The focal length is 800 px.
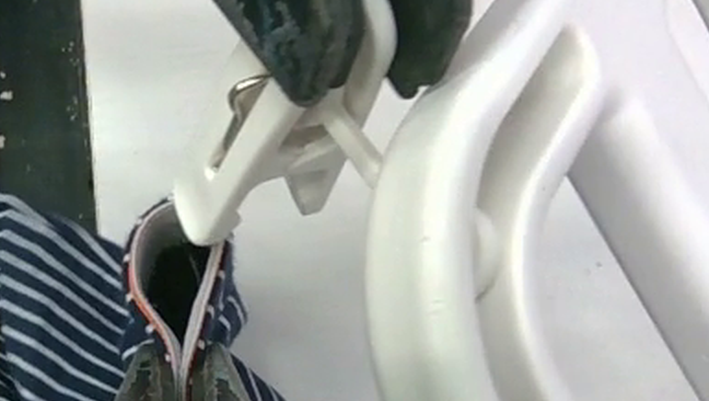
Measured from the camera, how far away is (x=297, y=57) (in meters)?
0.092

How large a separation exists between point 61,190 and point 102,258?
76 mm

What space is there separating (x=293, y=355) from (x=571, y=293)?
11.0 cm

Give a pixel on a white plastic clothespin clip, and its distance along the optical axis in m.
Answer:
(267, 140), 0.111 m

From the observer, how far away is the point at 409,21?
0.317 ft

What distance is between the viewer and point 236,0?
0.099 metres

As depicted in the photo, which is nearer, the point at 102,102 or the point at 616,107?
the point at 616,107

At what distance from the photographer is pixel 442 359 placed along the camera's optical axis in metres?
0.083

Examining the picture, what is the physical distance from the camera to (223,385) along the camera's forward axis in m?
0.114

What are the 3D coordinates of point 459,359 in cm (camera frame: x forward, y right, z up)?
(8.3, 1.0, -1.6)

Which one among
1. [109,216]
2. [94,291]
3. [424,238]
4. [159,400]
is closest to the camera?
[424,238]

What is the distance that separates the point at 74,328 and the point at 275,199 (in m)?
0.104

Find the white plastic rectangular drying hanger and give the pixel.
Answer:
(595, 183)

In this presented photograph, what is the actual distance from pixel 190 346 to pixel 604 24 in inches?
3.01

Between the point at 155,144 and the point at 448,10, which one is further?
the point at 155,144

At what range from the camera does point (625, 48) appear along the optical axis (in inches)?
4.64

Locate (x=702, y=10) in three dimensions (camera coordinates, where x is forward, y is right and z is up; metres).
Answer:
(0.163, 0.062, 0.034)

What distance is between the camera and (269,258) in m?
0.306

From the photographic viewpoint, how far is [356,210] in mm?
321
